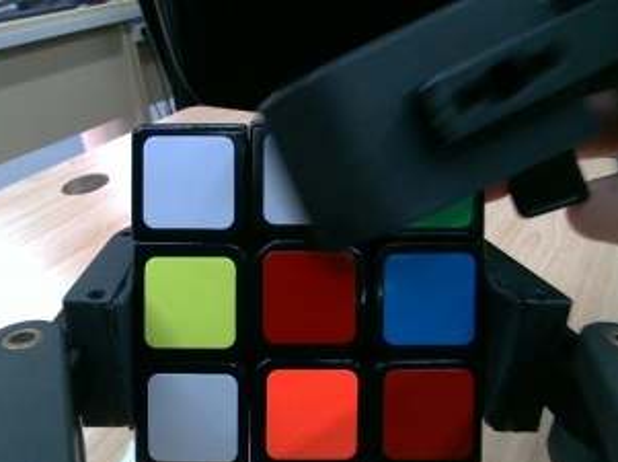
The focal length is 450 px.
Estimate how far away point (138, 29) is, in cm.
171.5
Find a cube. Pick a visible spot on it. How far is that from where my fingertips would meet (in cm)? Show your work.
Where the fingertips would meet: at (285, 254), depth ≈ 11.2 cm
Cube: at (309, 309), depth ≈ 7.7 cm
Ahead = object depth - fingertip depth = 7.7 - 11.2 = -3.5 cm
Right of the fingertips ≈ 0.1 cm
Down from the fingertips ≈ 0.9 cm
Straight-line distance = √(ahead² + right² + down²) = √((-3.5)² + 0.1² + 0.9²) = 3.6 cm
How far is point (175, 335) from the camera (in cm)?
7.8
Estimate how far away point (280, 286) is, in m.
0.076
